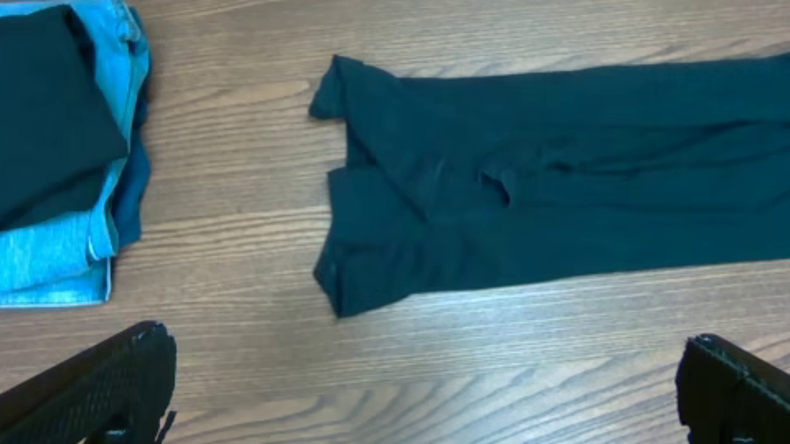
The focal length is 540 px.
Q: is the robot hand on the right or left of the cloth at (35, 266) in this shot?
A: right
Q: The dark garment at (12, 139) won't move. To reach it, does the cloth at (35, 266) go up or down in the image?
A: up
Q: Left or right in the image: which way should the dark garment at (12, 139) be moved to line up with the gripper?
A: right
